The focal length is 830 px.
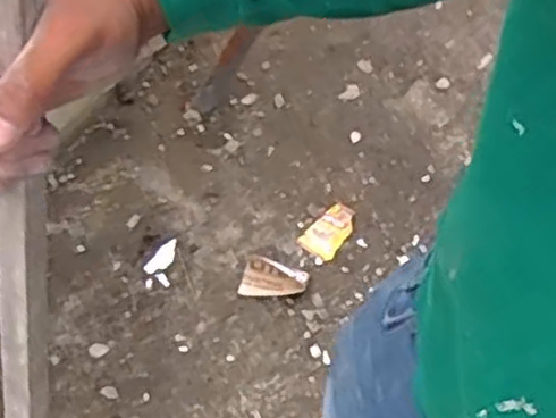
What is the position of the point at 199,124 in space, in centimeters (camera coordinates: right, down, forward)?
(-16.8, -18.0, 175.1)

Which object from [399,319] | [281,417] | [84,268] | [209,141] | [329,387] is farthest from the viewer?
[209,141]

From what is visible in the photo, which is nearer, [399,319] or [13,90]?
[13,90]

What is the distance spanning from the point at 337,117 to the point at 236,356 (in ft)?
1.862

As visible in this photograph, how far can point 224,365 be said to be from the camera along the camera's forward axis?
4.876 feet

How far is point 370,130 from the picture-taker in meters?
1.757

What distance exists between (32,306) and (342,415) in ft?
1.105

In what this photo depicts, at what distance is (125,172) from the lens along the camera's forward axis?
5.578 ft

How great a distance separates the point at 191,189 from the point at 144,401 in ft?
1.478

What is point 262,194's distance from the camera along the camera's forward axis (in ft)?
5.493

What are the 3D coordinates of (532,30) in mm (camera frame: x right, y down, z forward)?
(74, -52, 246)

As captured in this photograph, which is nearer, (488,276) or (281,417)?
(488,276)

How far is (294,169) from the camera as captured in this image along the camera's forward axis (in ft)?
5.600

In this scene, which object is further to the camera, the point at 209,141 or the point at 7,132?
the point at 209,141

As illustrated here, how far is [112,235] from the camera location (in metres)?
1.625

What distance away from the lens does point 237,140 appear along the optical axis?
1.736 metres

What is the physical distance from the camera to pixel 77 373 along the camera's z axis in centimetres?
147.3

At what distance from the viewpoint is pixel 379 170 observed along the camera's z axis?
1.717 meters

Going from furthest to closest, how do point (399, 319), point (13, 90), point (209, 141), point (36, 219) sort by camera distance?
point (209, 141) > point (399, 319) > point (36, 219) > point (13, 90)

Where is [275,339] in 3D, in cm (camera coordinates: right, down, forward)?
(-0.6, 23.3, 150.9)

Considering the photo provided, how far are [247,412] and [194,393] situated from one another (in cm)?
10.0

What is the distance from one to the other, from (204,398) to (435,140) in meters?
0.716

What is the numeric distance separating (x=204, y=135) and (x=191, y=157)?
57 millimetres
